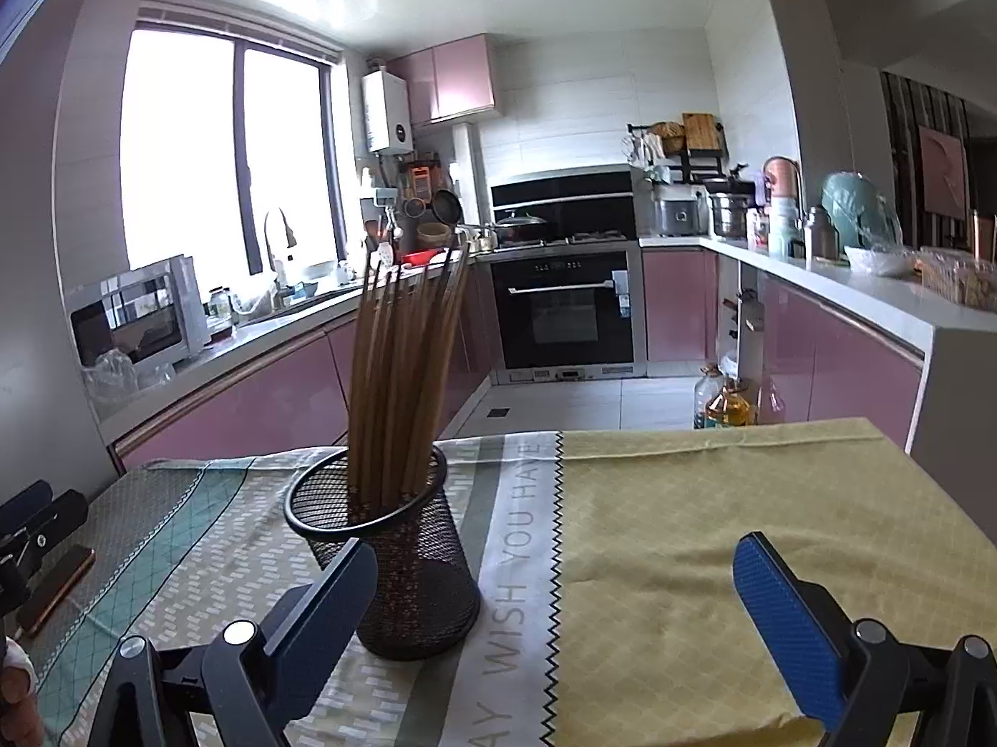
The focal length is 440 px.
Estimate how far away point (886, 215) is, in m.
1.069
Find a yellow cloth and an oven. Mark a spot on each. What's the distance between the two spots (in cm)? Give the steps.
Yellow cloth: at (683, 739), depth: about 15.0 cm
Oven: at (571, 313), depth: about 237.5 cm
Offset across the image: about 73.0 cm
Depth offset = 237.5 - 15.0 = 222.5 cm
Distance = sqrt(offset across the image^2 + depth offset^2) = sqrt(73.0^2 + 222.5^2) = 234.2 cm
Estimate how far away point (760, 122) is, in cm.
155.2
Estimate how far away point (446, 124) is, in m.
2.318
